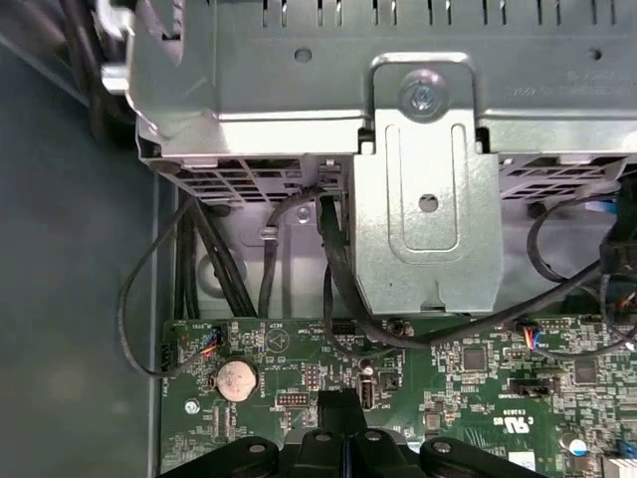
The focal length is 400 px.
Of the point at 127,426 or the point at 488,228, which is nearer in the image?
the point at 488,228

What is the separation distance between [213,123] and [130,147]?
0.060 metres

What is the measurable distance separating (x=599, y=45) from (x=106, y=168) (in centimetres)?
18.7

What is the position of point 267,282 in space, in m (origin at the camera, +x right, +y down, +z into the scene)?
(-0.027, 0.022, 0.220)

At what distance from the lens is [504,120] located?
0.436 ft

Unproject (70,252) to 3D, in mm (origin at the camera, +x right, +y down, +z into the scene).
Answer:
(-86, 3, 136)

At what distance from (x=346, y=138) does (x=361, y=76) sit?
0.022 meters

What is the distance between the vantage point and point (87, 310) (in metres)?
0.145

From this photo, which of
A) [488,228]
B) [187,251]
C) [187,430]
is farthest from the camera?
[187,251]

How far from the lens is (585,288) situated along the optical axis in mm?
205

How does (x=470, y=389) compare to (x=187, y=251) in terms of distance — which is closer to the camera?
(x=470, y=389)

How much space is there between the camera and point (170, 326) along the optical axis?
0.678ft

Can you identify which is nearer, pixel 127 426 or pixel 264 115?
pixel 264 115

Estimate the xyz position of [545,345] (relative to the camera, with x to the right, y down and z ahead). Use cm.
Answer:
(12.0, 5.3, 20.5)

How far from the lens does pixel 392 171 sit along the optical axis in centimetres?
13.1

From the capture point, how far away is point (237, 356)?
20.5 centimetres

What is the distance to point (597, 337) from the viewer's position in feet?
0.673

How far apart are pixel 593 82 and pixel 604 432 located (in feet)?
0.574

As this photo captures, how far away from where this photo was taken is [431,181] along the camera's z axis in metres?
0.130

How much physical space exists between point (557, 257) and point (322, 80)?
0.173 meters

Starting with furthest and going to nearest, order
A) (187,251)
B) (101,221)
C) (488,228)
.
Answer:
(187,251)
(101,221)
(488,228)

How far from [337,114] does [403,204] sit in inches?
1.48

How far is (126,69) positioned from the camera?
0.235ft
